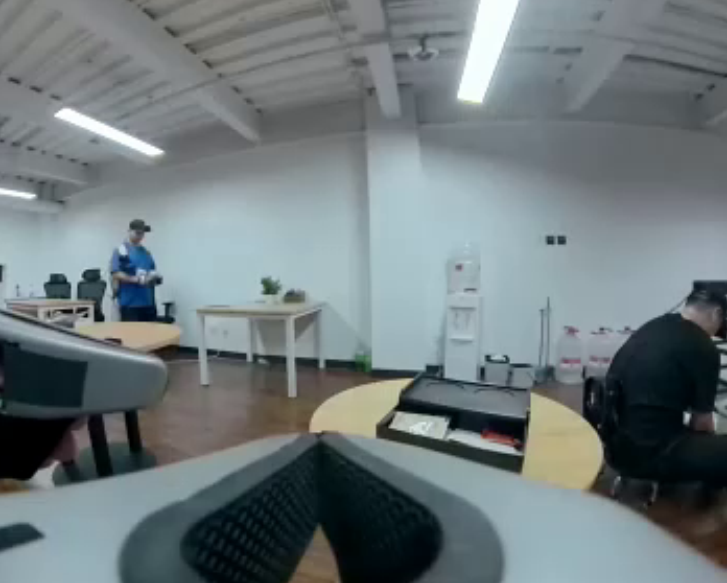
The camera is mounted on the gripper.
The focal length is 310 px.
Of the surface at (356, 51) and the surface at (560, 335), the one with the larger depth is the surface at (560, 335).
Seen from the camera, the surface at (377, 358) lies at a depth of 3.1 m.
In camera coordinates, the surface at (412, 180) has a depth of 3.0 m.
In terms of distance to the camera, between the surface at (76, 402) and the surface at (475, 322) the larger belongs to the surface at (475, 322).
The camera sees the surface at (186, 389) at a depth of 2.5 m.
